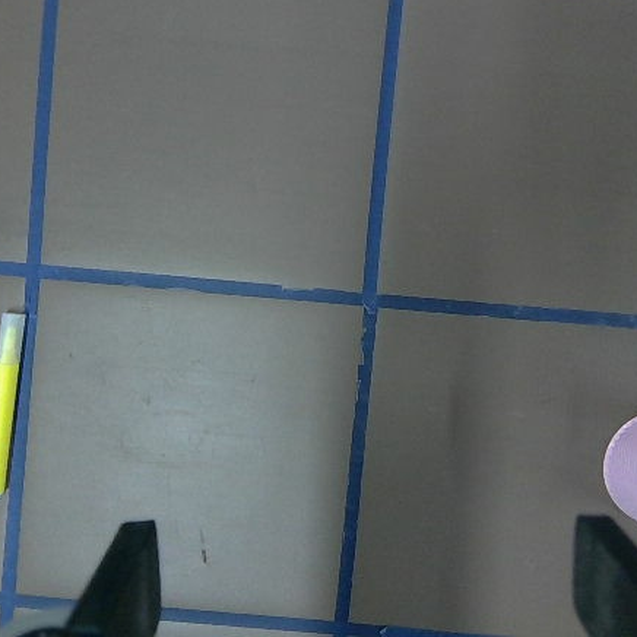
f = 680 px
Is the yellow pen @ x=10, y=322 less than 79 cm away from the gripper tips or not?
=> Yep.
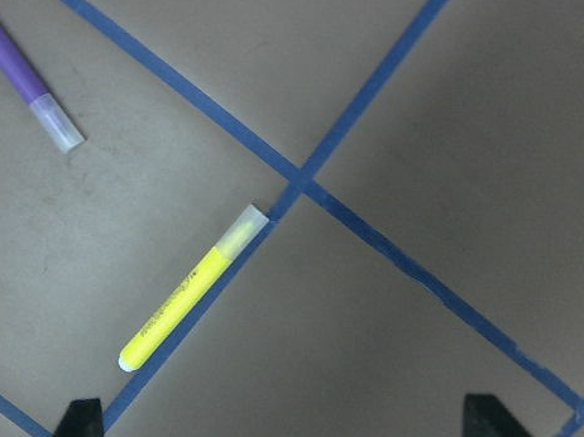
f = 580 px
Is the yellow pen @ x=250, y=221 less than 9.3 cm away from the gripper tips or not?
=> Nope.
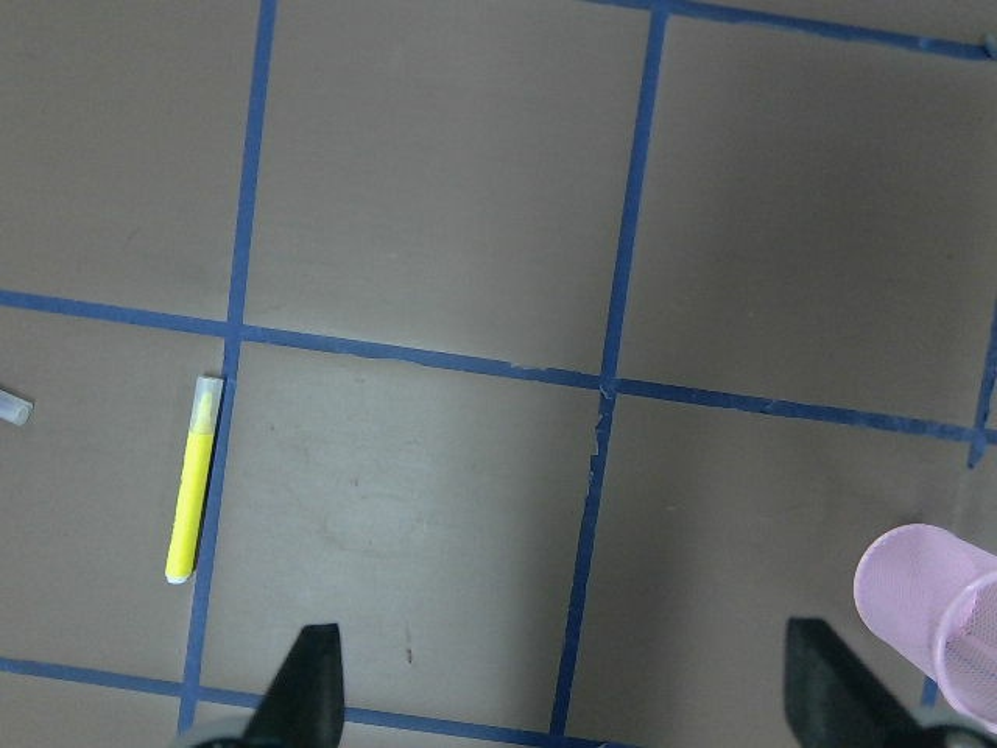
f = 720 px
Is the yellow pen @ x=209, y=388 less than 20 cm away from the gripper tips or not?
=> Nope.
